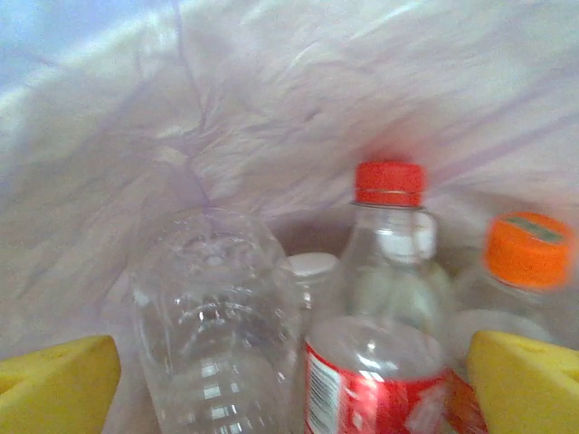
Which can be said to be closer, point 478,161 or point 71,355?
point 71,355

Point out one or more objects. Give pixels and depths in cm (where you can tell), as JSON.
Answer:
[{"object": "orange-capped bottle", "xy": [529, 249], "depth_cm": 13.9}, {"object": "clear bottle", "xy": [213, 307]}, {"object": "pink bag", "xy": [271, 108]}, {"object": "red-capped bottle", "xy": [389, 271]}]

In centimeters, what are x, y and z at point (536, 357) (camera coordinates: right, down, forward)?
(5.2, 2.9, 7.3)

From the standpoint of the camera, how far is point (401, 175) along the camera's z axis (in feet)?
0.47

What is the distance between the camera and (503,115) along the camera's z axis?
5.39 inches

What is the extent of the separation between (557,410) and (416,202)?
93 millimetres

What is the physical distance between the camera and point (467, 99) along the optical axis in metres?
0.13

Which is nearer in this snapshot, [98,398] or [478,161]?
[98,398]

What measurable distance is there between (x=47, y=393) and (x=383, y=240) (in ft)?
0.40

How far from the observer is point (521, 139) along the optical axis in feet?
0.46

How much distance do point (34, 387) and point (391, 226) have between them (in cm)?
12.6

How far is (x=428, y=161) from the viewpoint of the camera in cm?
15.2

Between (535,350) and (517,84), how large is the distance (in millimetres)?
101

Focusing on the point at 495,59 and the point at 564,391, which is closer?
the point at 564,391

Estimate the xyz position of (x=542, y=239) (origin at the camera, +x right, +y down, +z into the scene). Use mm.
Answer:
(100, 9, 139)

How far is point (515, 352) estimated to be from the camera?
0.08m

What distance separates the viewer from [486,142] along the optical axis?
0.14 m

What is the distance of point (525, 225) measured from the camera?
14.6 cm
